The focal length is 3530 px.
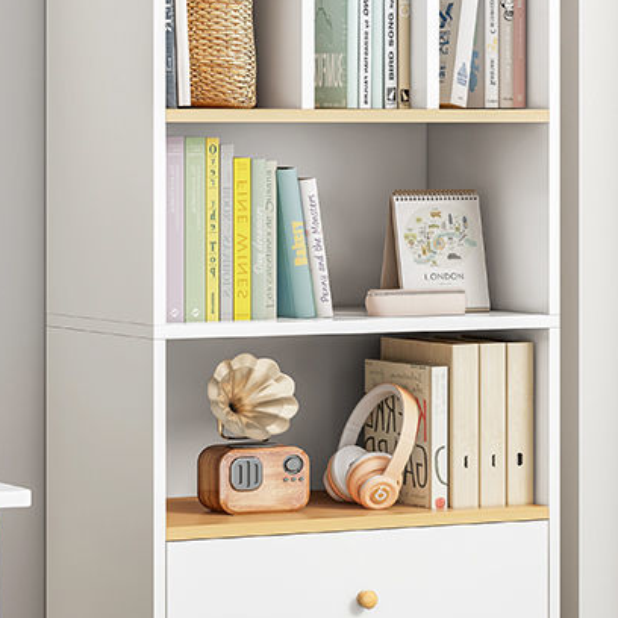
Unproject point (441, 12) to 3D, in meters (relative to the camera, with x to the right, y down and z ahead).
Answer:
(0.22, -0.49, 5.87)

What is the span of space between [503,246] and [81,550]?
36.4 inches

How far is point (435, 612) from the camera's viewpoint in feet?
18.8

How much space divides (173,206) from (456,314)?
2.14 ft

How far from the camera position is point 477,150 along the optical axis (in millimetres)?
6205

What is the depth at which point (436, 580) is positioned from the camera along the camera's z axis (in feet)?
18.8

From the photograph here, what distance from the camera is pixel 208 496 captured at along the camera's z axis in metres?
5.71

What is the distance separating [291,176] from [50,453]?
651 mm

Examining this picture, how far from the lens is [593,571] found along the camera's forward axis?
20.0ft

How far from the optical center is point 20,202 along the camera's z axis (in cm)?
593

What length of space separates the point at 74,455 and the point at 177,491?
315 millimetres

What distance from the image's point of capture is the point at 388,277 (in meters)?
6.08

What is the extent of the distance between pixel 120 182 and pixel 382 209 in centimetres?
95

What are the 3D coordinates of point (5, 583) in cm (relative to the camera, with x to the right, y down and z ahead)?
(-51, 46, 594)

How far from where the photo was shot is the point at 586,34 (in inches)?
238

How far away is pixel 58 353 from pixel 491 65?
867 millimetres

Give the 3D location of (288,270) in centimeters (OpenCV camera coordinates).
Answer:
(-3, -6, 570)

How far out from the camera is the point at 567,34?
19.9 ft
